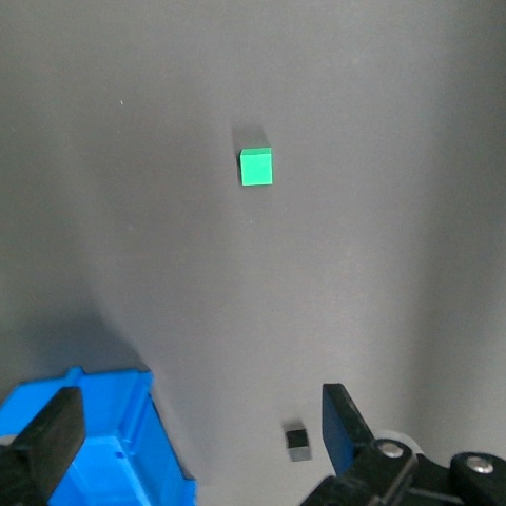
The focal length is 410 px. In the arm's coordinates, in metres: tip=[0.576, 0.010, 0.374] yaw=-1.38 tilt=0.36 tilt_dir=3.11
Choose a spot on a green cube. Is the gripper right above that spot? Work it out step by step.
Green cube: at (255, 158)
Spot straight below the gripper: (243, 185)
Offset right in the image ≈ 0.013 m
Offset up in the image ≈ 0.031 m
Image right, in the arm's axes = (cos(yaw), sin(yaw)) = (cos(-1.38), sin(-1.38)) = (0.190, -0.982)
Image up, in the arm's axes = (-sin(yaw), cos(yaw)) = (0.982, 0.190)
Move = offset right × image right + offset up × image up = 0.013 × (0.190, -0.982) + 0.031 × (0.982, 0.190) = (0.033, -0.007) m
Target = tip + move = (0.576, 0.010) + (0.033, -0.007) = (0.609, 0.003) m
Distance to move = √(0.033² + (-0.007)²) = 0.034 m
Lined up (within 0.02 m)? 0.034 ≥ 0.02, so no
